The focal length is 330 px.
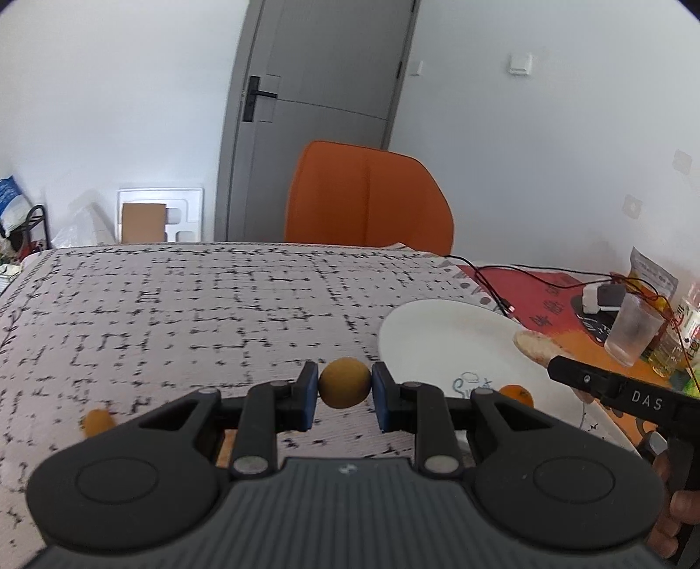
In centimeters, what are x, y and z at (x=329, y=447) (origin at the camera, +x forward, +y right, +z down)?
(20.5, -1.2, 10.6)

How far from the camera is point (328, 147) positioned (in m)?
0.722

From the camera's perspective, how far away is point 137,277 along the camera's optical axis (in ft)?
1.081

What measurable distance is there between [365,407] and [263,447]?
189mm

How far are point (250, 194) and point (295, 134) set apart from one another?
15.15 inches

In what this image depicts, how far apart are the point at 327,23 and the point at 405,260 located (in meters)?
1.474

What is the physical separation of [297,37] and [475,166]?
3.477 ft

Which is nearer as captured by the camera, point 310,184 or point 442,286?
point 442,286

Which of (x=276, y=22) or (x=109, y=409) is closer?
(x=109, y=409)

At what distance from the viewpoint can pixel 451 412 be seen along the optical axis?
9.4 cm

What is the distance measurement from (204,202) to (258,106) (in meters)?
0.554

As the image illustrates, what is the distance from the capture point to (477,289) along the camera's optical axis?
0.467 meters

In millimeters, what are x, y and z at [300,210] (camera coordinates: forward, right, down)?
(653, -96, -168)

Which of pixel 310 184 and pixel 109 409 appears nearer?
pixel 109 409

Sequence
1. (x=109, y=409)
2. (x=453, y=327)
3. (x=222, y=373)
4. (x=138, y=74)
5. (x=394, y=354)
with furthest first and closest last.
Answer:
(x=138, y=74) → (x=453, y=327) → (x=394, y=354) → (x=222, y=373) → (x=109, y=409)

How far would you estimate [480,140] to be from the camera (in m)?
1.075

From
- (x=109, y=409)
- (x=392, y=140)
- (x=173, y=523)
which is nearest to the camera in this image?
(x=173, y=523)

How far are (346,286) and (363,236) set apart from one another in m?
0.435

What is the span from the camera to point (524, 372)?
0.298 m

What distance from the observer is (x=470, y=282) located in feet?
1.600

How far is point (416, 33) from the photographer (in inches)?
52.47

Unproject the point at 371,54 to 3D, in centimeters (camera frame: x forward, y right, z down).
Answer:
(137.8, 12.5, -125.0)

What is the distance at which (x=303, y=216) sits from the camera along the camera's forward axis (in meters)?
0.659
